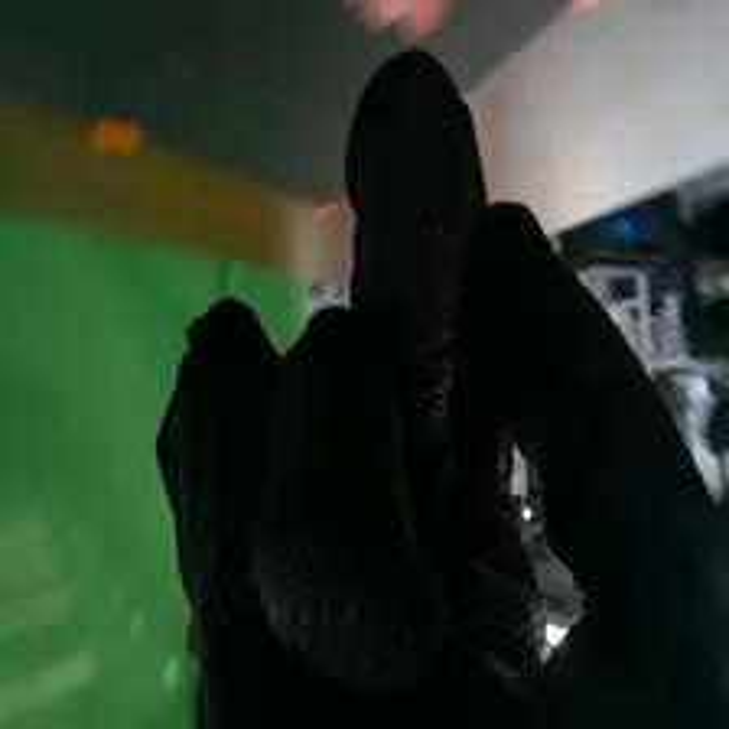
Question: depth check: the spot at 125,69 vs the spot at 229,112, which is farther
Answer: spot at 229,112

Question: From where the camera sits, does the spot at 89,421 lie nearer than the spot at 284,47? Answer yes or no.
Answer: no

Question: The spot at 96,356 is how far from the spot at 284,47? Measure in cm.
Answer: 107.1

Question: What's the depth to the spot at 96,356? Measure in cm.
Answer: 98.4

